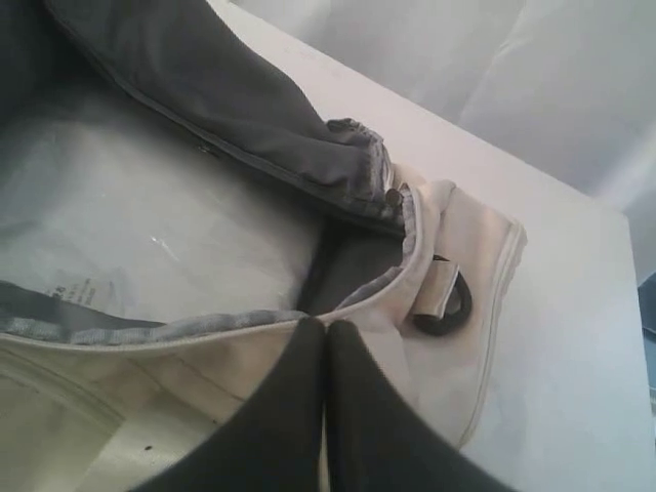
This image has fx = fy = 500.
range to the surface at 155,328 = 0.198m.
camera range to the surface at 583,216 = 0.676m.
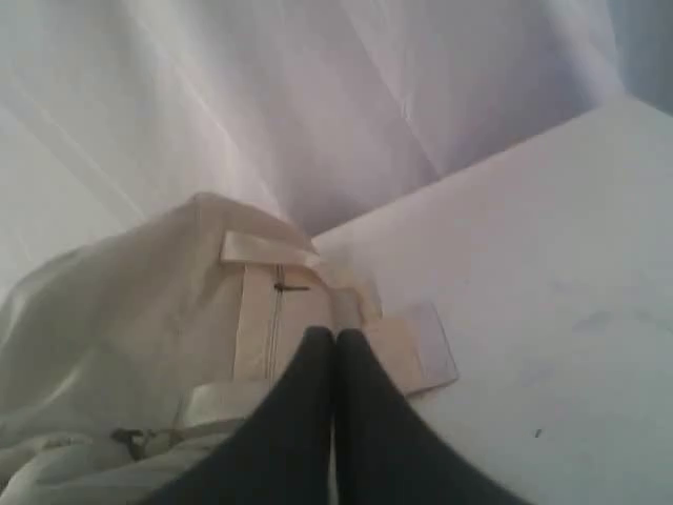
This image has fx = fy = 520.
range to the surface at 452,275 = 0.549m.
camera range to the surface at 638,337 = 0.381m.
